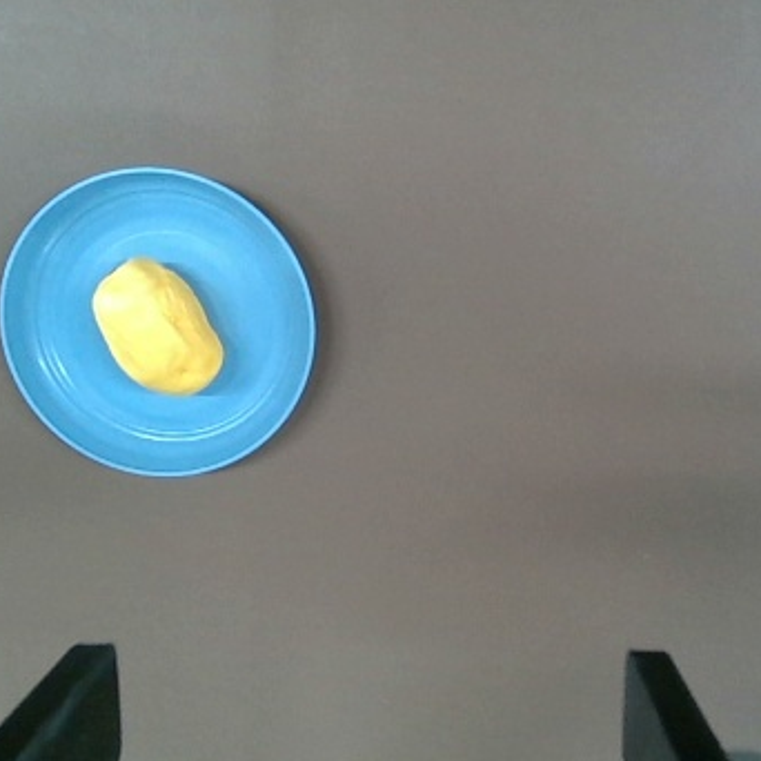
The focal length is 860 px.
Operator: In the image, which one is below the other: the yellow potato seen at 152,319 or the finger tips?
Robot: the finger tips
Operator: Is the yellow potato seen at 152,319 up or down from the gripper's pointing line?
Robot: up
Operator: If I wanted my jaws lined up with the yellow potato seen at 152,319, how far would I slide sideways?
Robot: 15.6 cm left
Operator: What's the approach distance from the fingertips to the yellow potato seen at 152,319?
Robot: 35.9 cm
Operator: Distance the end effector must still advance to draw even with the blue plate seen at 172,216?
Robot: 39.8 cm
